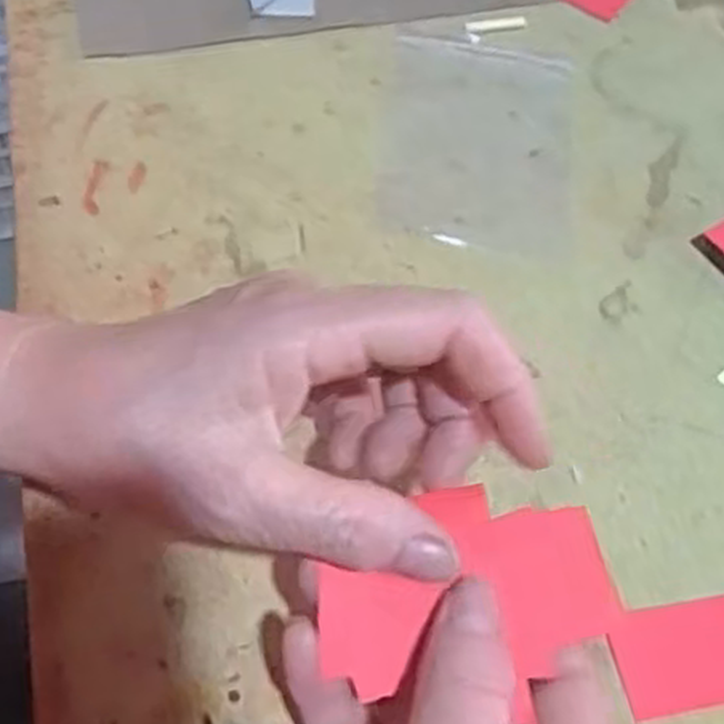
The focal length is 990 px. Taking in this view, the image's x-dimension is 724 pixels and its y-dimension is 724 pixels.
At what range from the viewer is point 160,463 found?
246 mm

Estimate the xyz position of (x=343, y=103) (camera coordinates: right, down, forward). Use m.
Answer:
(-0.009, -0.115, 0.428)

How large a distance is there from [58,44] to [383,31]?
0.488 feet

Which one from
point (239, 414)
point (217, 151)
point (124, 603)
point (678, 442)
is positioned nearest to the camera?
point (239, 414)

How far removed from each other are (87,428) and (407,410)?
93 millimetres

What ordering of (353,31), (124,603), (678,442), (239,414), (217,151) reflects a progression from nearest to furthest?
(239,414) < (124,603) < (678,442) < (217,151) < (353,31)

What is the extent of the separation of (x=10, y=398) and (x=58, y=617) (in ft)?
0.268

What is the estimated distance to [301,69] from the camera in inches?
17.07

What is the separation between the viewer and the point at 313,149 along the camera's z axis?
1.353 ft

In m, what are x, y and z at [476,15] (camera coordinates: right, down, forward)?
(0.054, -0.166, 0.463)

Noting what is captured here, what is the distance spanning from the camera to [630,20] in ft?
1.550

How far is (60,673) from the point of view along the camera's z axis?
294 millimetres

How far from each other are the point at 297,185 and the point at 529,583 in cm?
19.8

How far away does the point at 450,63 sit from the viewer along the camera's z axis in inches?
17.58

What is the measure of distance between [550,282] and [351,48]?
148mm

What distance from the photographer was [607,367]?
1.217ft

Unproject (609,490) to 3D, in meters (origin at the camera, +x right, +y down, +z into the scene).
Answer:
(0.082, 0.042, 0.347)

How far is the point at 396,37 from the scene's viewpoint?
45.0 cm

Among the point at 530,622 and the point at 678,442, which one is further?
the point at 678,442

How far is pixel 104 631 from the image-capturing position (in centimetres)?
30.1

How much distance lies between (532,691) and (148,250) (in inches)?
8.22

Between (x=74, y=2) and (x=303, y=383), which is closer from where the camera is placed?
(x=303, y=383)

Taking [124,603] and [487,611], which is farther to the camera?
[124,603]
